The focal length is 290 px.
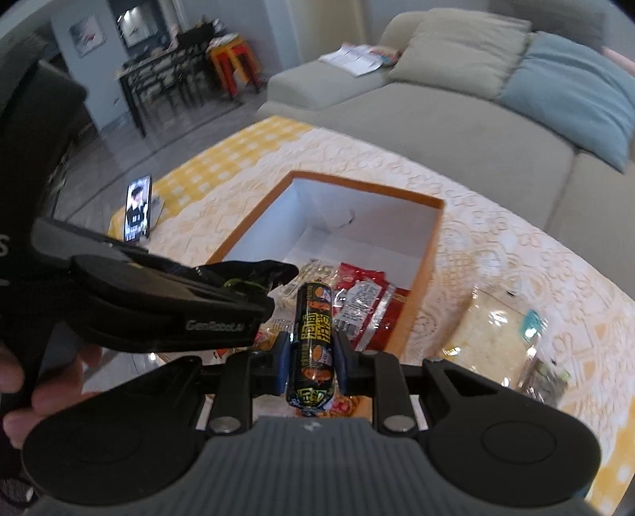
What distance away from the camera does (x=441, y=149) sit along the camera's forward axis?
57.4cm

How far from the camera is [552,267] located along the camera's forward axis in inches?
13.51

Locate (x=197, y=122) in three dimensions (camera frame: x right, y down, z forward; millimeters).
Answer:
(-1012, -1278, 2248)

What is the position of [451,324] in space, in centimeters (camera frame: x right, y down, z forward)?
(16.8, 6.7, 33.0)

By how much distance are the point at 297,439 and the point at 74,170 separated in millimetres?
4179

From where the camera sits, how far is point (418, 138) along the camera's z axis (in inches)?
24.29

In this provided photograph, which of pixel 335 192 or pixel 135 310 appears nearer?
pixel 135 310

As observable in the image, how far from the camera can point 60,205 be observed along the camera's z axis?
82.83 inches

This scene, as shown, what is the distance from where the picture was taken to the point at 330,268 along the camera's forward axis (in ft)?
1.238

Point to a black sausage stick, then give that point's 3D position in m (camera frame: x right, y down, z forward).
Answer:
[314,341], at (0.001, 0.032, 0.128)

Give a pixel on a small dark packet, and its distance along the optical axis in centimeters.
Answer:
(550, 375), 24.5 centimeters

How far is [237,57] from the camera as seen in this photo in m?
2.064

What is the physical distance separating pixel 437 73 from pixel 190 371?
3.428 ft

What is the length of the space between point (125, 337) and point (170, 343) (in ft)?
0.060

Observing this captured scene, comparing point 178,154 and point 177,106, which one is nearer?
point 178,154

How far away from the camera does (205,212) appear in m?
0.573

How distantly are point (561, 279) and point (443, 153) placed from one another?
1.207ft

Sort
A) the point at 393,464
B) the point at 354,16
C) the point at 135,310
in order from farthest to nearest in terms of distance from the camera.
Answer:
the point at 354,16, the point at 135,310, the point at 393,464

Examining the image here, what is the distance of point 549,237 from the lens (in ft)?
1.237
